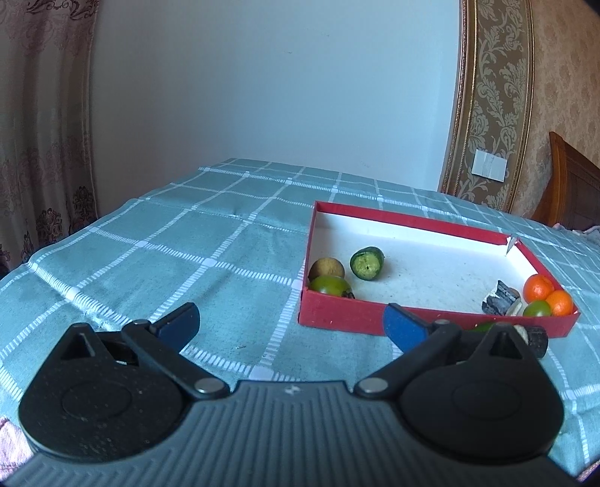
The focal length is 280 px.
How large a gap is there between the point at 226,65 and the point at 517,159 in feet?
3.584

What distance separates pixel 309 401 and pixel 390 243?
30.2 cm

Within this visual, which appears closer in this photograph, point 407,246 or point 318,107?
point 407,246

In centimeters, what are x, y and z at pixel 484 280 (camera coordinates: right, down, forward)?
(23.5, 5.2, 27.9)

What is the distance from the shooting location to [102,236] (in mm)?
284

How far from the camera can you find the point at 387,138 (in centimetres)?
82.2

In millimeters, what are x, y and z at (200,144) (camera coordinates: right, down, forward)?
(-288, -297, 821)

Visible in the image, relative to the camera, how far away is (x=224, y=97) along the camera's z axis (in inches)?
30.07

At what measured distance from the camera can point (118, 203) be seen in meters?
0.881

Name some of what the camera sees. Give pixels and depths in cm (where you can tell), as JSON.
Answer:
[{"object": "small green fruit", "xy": [537, 309]}, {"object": "curtain", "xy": [41, 124]}, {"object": "brown round fruit", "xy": [326, 269]}, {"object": "red tray", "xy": [338, 320], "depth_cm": 19.2}, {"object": "dark chunk", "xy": [501, 302], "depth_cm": 19.9}]

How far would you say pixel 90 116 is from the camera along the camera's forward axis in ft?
2.375

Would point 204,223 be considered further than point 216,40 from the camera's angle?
No

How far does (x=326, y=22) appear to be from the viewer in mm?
666

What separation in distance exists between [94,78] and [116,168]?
13.76 inches

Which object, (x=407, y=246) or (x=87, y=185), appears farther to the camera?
(x=87, y=185)

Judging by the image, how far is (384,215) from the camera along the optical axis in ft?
1.139

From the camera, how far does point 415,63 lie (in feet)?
2.317

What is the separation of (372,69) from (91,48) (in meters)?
0.949
